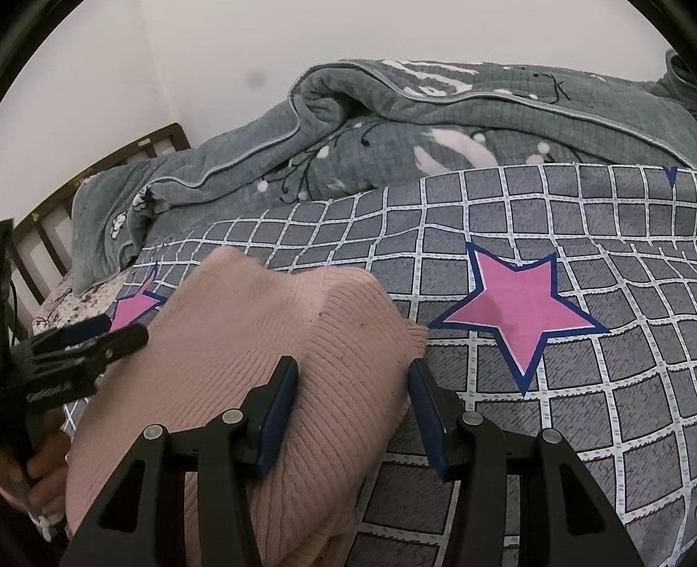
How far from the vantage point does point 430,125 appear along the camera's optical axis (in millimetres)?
275

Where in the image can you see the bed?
(56, 302)

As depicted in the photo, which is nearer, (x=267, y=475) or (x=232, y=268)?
(x=267, y=475)

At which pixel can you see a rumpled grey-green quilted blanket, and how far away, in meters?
(394, 135), 0.286 meters

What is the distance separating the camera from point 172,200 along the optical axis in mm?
422

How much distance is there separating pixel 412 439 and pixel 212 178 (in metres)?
0.45

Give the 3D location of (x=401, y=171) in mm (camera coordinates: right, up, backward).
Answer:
(58, 125, -289)

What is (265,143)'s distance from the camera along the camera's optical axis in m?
0.37

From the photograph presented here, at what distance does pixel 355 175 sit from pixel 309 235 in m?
0.09

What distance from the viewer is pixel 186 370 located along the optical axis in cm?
13.2

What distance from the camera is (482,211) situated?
9.29 inches

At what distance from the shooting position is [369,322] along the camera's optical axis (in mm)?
129

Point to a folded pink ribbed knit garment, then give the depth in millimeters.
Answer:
(268, 348), 131 millimeters

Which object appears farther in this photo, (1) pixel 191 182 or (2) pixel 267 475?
(1) pixel 191 182

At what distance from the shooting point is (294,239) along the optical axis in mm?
317

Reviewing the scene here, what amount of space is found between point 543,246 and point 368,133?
23.0 cm

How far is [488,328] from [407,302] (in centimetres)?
6.2

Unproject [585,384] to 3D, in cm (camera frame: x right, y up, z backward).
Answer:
(12.9, -5.3, -10.3)

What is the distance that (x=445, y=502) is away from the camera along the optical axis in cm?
8.8

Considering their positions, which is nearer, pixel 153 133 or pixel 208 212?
pixel 208 212
